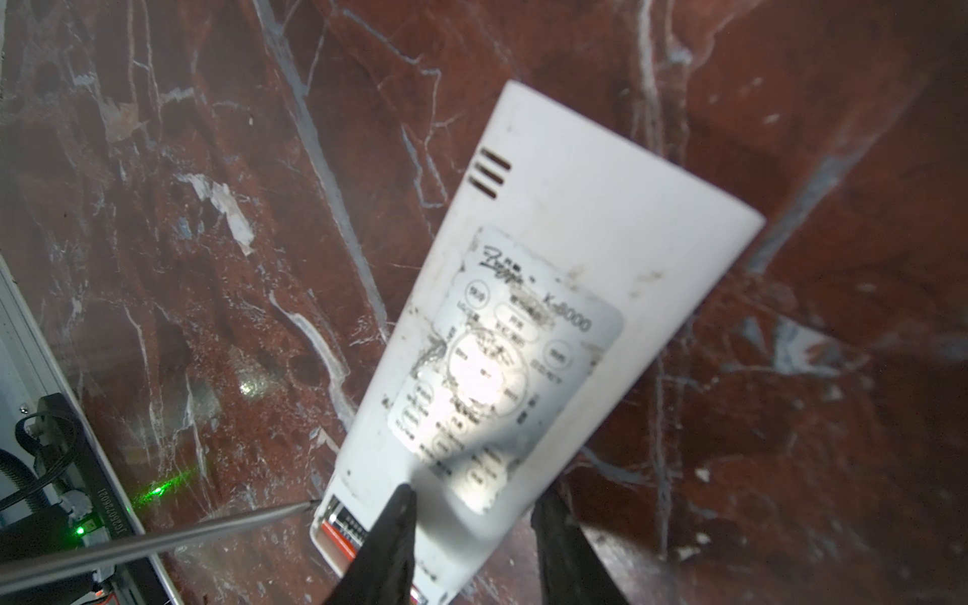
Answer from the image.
Question: How much lateral travel brings the tool tip in line with the orange battery at (345, 544)?
Answer: 0.040 metres left

Question: how much further forward from fingertips to the orange battery at (345, 544)
Answer: approx. 0.005 metres

